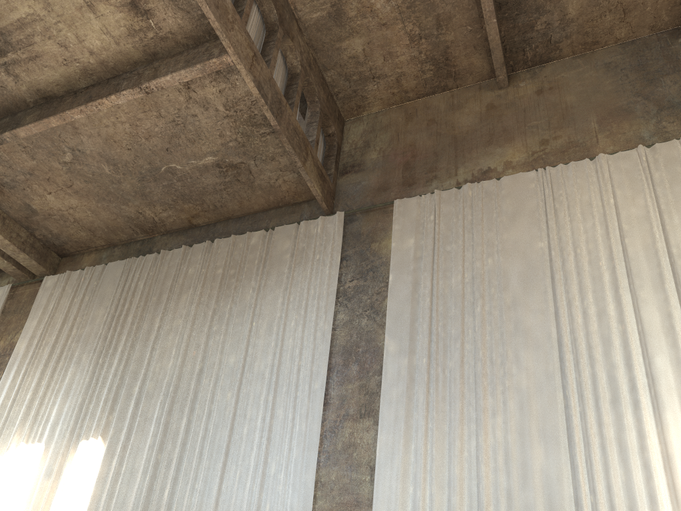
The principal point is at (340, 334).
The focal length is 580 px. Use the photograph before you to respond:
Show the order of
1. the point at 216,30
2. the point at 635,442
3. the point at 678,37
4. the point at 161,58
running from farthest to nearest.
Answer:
1. the point at 678,37
2. the point at 161,58
3. the point at 216,30
4. the point at 635,442

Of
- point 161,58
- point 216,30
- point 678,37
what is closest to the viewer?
point 216,30

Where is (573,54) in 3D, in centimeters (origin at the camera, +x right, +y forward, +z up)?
(437, 1095, 525)

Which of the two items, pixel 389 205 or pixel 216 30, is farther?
pixel 389 205

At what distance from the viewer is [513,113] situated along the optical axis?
1083 centimetres

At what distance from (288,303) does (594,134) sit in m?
5.93

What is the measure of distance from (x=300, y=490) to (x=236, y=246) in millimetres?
5394

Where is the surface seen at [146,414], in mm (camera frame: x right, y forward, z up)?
(-3412, 10287, -1412)

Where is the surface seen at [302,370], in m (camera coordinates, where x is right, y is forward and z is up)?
(-0.61, 9.45, -0.59)

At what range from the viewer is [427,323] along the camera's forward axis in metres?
8.93

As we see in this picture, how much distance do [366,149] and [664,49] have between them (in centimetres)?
553

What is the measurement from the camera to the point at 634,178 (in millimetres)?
8890

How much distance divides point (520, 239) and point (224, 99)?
17.8 feet

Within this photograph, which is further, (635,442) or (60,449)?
(60,449)

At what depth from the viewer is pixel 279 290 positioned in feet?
34.8

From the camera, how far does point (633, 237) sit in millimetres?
8373

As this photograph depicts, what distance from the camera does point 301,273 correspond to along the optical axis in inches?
416

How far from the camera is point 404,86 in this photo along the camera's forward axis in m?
11.9

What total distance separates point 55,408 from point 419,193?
8045mm

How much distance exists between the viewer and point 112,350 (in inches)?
453

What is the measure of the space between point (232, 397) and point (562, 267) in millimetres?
5594

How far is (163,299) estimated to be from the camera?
38.5ft

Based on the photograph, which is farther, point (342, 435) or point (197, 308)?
point (197, 308)
